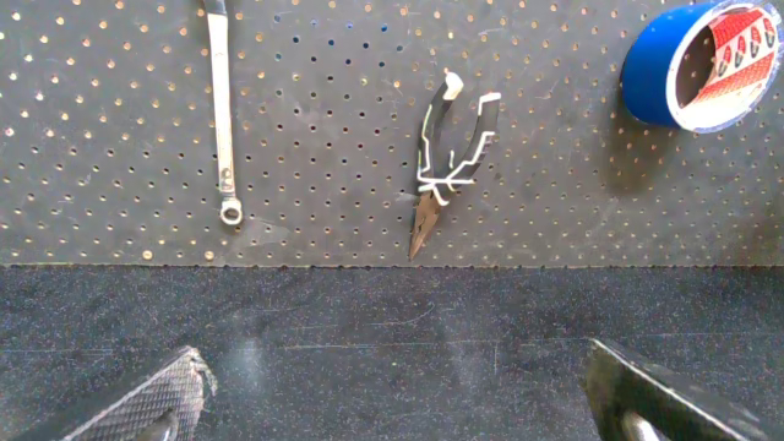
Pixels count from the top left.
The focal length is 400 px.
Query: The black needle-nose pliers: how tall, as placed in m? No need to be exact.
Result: It stands 0.17 meters high.
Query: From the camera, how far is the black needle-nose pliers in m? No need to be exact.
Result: 0.35 meters, roughly.
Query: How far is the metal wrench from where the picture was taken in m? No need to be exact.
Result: Close to 0.34 meters.
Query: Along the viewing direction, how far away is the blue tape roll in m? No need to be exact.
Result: Looks like 0.30 meters.
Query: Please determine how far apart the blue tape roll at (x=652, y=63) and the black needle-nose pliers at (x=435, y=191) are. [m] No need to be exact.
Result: approx 0.19 meters
